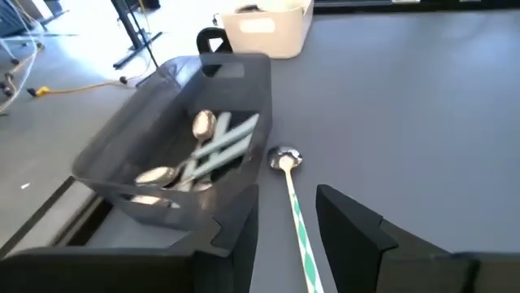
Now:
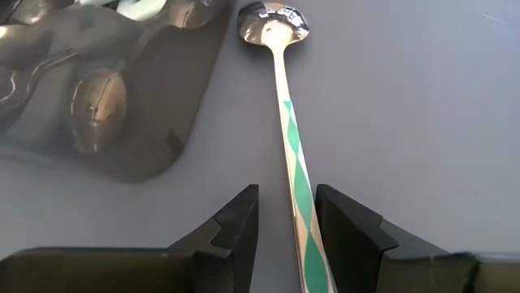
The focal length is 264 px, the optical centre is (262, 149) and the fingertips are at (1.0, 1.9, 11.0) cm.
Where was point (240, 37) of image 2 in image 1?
[269, 166]
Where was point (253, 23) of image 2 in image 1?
[275, 158]
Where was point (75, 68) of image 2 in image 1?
[191, 185]
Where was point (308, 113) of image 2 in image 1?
[304, 199]
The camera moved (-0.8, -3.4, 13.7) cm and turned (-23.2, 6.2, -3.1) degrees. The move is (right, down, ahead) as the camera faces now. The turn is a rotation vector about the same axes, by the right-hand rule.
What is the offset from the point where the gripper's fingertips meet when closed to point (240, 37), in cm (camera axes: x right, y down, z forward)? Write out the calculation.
In image 1: (269, 166)
Lens distortion: small, but the parallax is too slight for a reliable depth
Estimated depth ≈ 12.7 cm
Right of the camera = (x - centre x) × depth / focal length = (240 - 262) × 12.7 / 264 = -1.1 cm
Down from the camera = (y - centre y) × depth / focal length = (37 - 149) × 12.7 / 264 = -5.4 cm
Offset = (right, down, depth) - fingertips = (-1.1, -5.4, 12.7) - (1.0, 1.9, 11.0) = (-2.1, -7.3, 1.7) cm
Would the fingertips close on that exact spot? no
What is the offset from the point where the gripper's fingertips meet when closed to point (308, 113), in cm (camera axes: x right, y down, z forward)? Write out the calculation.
In image 1: (304, 199)
Lens distortion: small
Without the rotation = (304, 199) rotated by (23.2, -6.2, 3.1) degrees = (275, 92)
Parallax in x = 275 - 308 = -33 px
Pixels from centre = 275 - 262 = 13 px
Depth = (focal length × move right - pixels from centre × move ahead) / parallax = (264 × (-0.8) - 13 × 13.7) / (-33) = (-211.2 - 178.1) / (-33) = -389.3 / (-33) = 11.8 cm
Right of the camera = (x - centre x) × depth / focal length = (308 - 262) × 11.8 / 264 = 2.1 cm
Down from the camera = (y - centre y) × depth / focal length = (113 - 149) × 11.8 / 264 = -1.6 cm
Offset = (right, down, depth) - fingertips = (2.1, -1.6, 11.8) - (1.0, 1.9, 11.0) = (1.1, -3.5, 0.8) cm
Would the fingertips close on that exact spot? no
